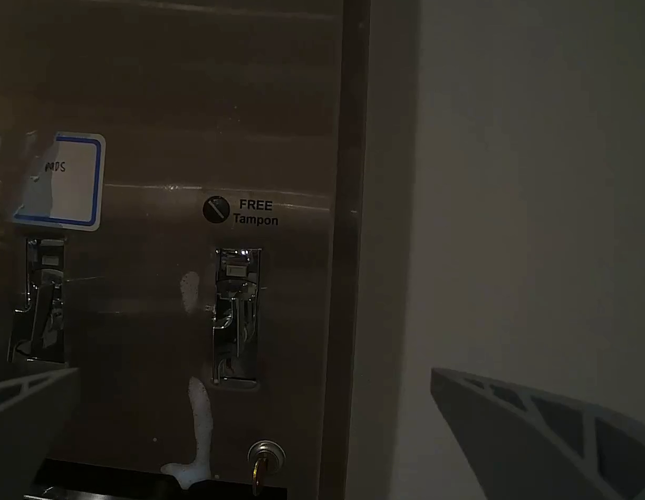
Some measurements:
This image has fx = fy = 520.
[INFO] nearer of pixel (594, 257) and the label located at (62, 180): The label located at (62, 180).
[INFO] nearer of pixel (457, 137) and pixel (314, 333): Pixel (314, 333).
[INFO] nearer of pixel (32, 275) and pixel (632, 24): Pixel (32, 275).
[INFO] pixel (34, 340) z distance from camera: 304 mm.
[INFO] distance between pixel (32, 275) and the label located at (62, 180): 64 mm.
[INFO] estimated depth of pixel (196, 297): 303 mm.
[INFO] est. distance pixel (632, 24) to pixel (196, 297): 351 mm.
